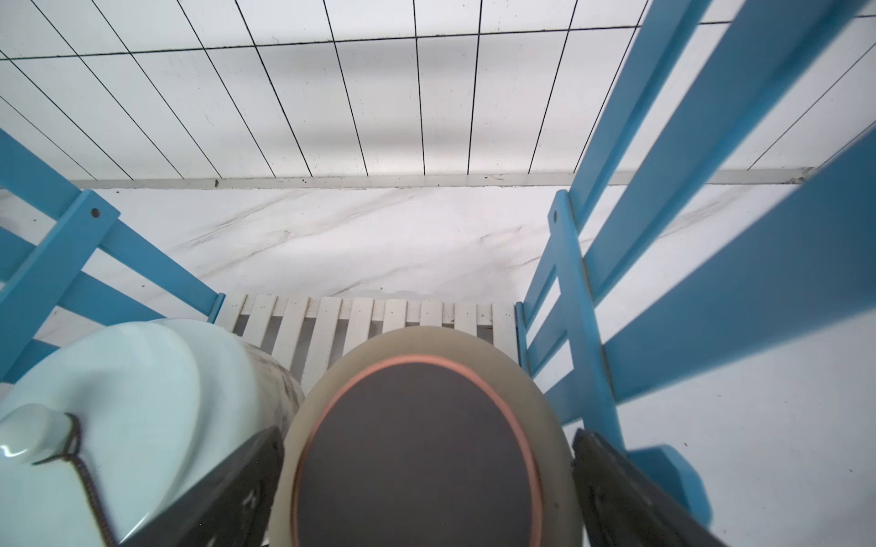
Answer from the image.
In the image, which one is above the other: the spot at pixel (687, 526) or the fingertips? The fingertips
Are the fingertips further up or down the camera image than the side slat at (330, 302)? Down
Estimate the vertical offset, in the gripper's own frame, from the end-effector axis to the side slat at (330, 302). Down by 6 centimetres
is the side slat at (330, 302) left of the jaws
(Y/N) Y
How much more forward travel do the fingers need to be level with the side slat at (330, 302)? Approx. 18 centimetres
